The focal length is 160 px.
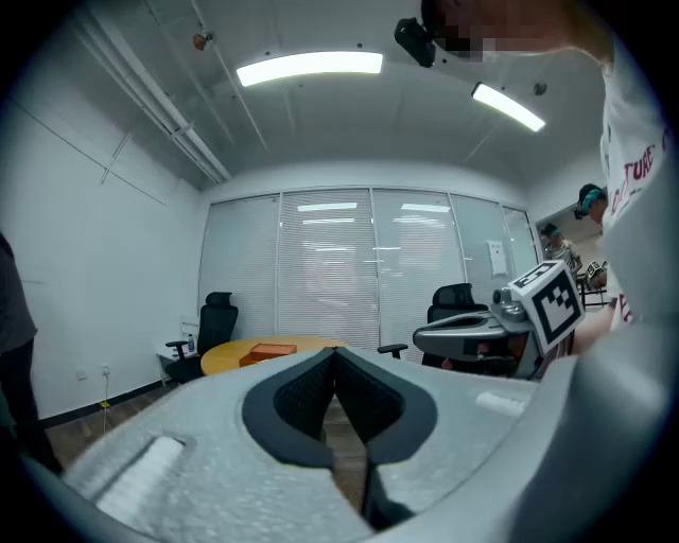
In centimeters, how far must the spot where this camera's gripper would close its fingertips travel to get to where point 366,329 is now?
162.3

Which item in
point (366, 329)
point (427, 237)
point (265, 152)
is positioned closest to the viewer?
point (366, 329)

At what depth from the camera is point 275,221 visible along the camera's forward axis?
1.829 meters

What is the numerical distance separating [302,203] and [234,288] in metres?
1.322

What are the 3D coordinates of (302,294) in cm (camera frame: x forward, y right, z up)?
(167.2, -38.3, -26.4)

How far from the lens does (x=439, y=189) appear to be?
1848 mm

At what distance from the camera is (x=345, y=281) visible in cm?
168.9

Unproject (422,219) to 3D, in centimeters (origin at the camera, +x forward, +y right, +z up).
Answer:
(179.9, 103.7, 62.6)

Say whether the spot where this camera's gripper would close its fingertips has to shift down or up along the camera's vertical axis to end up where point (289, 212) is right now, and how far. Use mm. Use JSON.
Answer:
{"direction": "up", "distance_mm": 746}

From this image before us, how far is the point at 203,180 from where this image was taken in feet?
6.389

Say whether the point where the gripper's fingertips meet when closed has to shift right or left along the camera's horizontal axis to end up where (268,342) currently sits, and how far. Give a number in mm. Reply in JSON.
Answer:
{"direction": "left", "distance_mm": 601}

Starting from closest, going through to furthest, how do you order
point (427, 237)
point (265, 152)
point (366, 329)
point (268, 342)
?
point (268, 342)
point (366, 329)
point (427, 237)
point (265, 152)

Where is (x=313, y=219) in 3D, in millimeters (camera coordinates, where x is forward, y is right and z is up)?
(1816, -296, 594)

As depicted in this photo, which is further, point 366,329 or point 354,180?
point 354,180

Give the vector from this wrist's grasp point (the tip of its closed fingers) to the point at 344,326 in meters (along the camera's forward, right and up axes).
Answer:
(1.500, 0.049, -0.536)

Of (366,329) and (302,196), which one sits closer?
(366,329)

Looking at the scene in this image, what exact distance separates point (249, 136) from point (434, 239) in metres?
3.272

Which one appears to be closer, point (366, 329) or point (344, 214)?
point (366, 329)

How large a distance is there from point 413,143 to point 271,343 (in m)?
3.202

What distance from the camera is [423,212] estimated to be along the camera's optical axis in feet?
5.952

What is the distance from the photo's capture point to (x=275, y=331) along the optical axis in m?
1.603

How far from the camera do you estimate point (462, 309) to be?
91.9cm

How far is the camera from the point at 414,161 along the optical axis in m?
1.943

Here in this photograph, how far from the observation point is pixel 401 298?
1.644m

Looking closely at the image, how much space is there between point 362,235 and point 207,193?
2420mm

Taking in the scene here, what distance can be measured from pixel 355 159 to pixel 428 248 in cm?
153.1

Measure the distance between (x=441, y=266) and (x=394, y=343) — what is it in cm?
103.6
